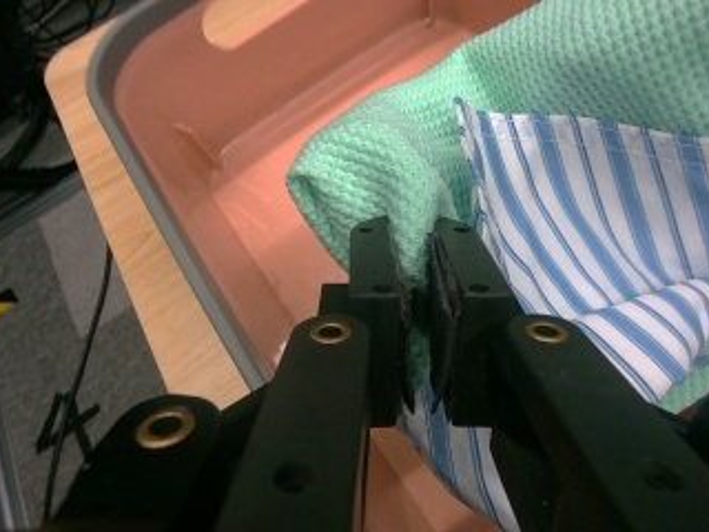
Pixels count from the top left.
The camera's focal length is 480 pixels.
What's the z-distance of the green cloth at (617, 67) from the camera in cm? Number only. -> 11.1
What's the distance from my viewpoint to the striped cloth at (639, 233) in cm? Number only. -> 11.6
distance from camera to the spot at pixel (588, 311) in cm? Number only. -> 10.3
